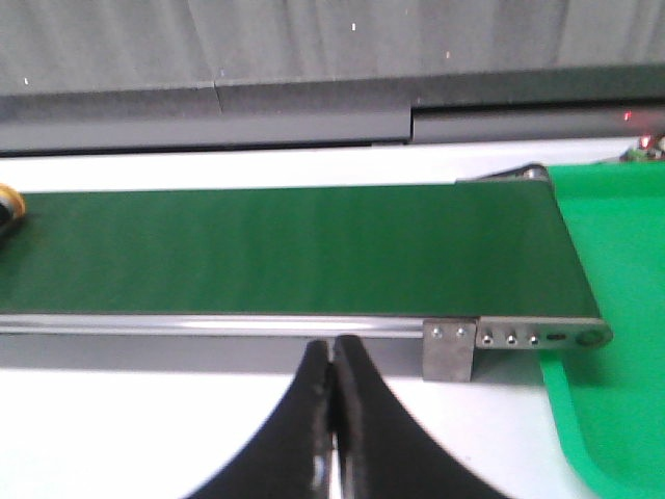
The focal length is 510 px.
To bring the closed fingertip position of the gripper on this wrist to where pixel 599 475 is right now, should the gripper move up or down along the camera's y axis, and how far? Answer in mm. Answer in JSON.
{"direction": "down", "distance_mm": 100}

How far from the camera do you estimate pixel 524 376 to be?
371 millimetres

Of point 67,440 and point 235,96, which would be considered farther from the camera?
point 235,96

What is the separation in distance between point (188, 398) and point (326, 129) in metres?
0.354

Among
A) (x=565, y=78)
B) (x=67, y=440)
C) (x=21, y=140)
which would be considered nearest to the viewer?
(x=67, y=440)

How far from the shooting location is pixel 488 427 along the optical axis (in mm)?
346

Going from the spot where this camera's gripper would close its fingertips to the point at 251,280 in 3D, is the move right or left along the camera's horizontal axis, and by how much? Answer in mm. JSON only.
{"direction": "left", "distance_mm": 59}

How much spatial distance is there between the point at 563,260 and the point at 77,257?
36.4 centimetres

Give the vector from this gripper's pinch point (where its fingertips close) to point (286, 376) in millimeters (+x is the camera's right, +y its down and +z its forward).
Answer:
(-36, 74, 273)

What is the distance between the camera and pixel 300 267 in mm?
375

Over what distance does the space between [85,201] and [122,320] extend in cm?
15.7

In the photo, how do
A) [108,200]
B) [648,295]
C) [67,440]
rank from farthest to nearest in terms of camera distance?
[108,200], [648,295], [67,440]

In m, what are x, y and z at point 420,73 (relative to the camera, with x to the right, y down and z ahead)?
(0.098, -0.176, 0.551)

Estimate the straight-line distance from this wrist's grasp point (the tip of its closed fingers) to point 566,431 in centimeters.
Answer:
25.0

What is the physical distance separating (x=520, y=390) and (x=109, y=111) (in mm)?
531

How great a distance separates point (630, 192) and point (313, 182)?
318 mm

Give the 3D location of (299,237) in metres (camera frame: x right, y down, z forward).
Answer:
(-0.023, 0.000, 0.401)

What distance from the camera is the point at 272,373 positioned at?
0.393m

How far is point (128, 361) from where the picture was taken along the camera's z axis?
16.28 inches

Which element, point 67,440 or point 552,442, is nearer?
point 552,442

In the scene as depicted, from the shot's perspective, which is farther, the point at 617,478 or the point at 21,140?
the point at 21,140

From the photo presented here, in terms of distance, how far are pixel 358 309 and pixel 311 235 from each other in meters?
0.085

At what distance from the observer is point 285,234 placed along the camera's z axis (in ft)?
1.327

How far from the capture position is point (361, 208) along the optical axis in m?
0.420

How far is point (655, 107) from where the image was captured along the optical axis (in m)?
0.568

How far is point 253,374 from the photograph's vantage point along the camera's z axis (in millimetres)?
394

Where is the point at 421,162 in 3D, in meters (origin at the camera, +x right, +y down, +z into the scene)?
(0.106, -0.086, 0.587)
